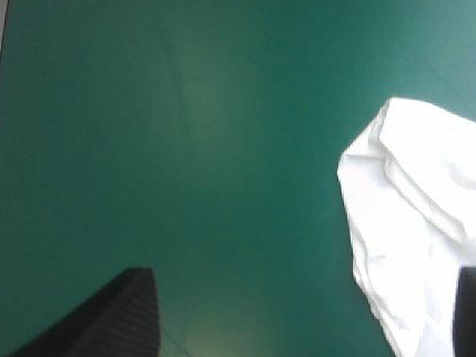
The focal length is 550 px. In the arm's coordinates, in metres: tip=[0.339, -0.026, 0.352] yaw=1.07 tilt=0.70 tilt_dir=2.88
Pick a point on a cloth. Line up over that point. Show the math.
Cloth: at (445, 193)
Spot straight below the gripper: (387, 326)
Error right in the picture ~ 0.047 m
Error up in the picture ~ 0.087 m
Picture right, in the arm's axes = (cos(yaw), sin(yaw)) = (cos(1.07), sin(1.07)) = (0.480, 0.877)
Picture up, in the arm's axes = (-sin(yaw), cos(yaw)) = (-0.877, 0.480)
Move = error right * picture right + error up * picture up = 0.047 * (0.480, 0.877) + 0.087 * (-0.877, 0.480) = (-0.054, 0.083) m
New position = tip + move = (0.339, -0.026) + (-0.054, 0.083) = (0.285, 0.057) m
Length of the move = sqrt((-0.054)**2 + 0.083**2) = 0.099 m
Already lined up (within 0.02 m)? 0.099 >= 0.02, so no
